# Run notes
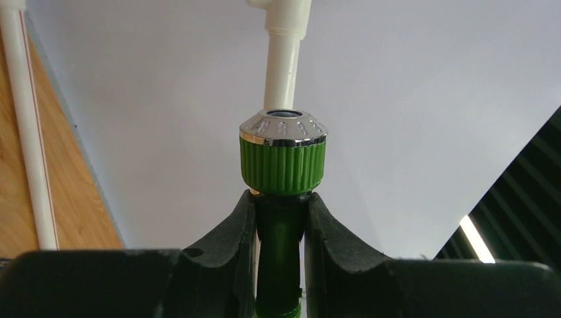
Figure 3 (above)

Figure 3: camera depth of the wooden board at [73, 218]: 57.5 centimetres
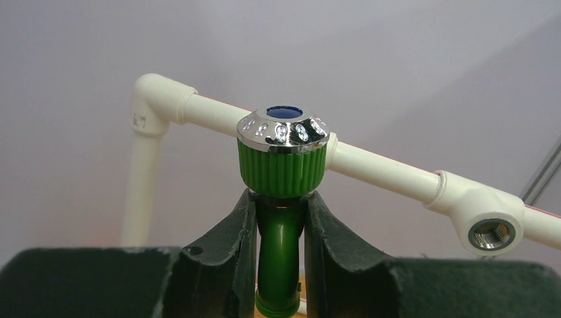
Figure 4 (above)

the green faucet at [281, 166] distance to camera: 11.0 centimetres
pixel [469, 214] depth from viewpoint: 21.0 centimetres
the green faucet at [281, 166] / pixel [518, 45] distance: 69.7 centimetres
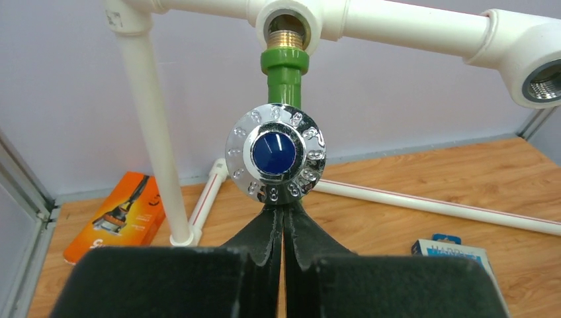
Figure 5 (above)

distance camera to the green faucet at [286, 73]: 14.8 centimetres
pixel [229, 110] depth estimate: 51.5 centimetres
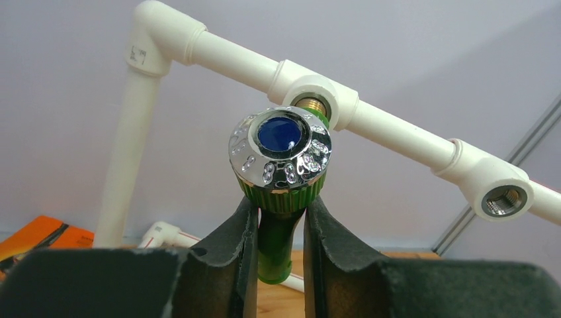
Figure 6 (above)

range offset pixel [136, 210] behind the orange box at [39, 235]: 8.3 centimetres
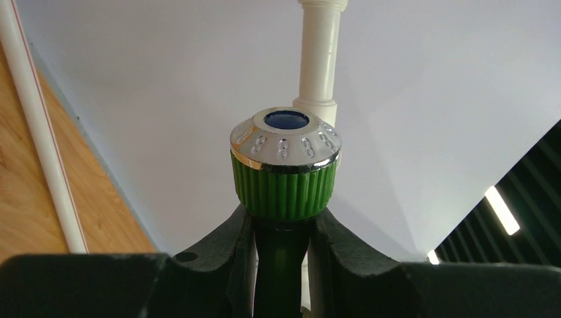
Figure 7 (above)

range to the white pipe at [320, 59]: 22.2 centimetres
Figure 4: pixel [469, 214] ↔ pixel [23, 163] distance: 57.1 centimetres
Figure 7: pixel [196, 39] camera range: 43.4 centimetres
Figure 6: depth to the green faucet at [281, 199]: 10.2 centimetres
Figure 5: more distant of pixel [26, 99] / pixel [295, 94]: pixel [26, 99]
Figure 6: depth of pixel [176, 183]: 50.0 centimetres
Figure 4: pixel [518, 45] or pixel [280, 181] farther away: pixel [518, 45]
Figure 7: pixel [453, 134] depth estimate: 61.8 centimetres
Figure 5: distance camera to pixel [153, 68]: 24.4 centimetres
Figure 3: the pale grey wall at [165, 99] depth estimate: 54.2 centimetres
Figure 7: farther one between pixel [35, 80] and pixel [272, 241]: pixel [35, 80]
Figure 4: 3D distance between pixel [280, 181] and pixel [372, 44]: 45.5 centimetres
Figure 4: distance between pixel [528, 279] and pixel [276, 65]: 46.2 centimetres
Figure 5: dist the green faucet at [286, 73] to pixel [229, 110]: 38.4 centimetres
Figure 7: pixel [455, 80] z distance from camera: 52.0 centimetres
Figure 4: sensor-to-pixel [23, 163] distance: 42.3 centimetres
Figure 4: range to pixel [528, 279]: 3.2 centimetres
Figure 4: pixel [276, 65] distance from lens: 46.1 centimetres
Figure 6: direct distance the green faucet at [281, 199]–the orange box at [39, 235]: 49.0 centimetres
